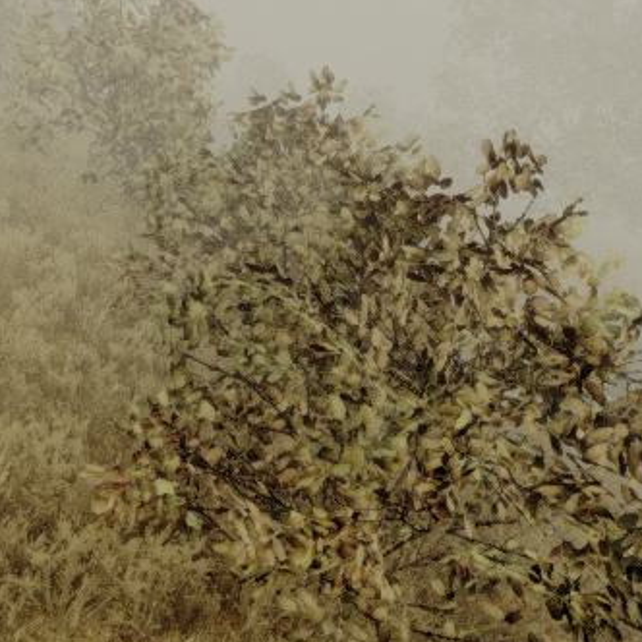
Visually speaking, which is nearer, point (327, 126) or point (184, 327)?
point (184, 327)

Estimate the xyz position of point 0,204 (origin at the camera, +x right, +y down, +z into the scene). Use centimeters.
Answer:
(-379, -138, 666)

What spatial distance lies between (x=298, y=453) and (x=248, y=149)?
362 centimetres

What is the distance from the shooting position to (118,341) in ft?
18.3

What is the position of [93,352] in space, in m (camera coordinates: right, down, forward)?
(-2.05, 0.28, 5.31)

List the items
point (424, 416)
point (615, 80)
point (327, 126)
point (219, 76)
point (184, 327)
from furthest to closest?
point (219, 76) → point (615, 80) → point (327, 126) → point (184, 327) → point (424, 416)

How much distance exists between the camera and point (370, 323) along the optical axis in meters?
3.37

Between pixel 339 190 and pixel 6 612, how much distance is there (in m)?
4.18

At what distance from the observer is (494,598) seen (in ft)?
10.6

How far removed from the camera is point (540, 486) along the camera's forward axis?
124 inches

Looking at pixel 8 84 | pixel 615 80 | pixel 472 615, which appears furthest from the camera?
pixel 615 80

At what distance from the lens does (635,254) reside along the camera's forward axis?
112 feet

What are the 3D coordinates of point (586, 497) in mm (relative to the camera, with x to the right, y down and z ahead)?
(1080, 720, 2988)

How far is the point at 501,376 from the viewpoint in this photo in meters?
3.66

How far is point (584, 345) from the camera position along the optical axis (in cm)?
254

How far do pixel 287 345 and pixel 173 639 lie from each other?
1.79 meters

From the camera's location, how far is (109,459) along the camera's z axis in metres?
4.25

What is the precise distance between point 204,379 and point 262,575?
134 inches

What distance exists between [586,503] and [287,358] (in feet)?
4.67

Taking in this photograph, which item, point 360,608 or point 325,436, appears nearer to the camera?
point 360,608
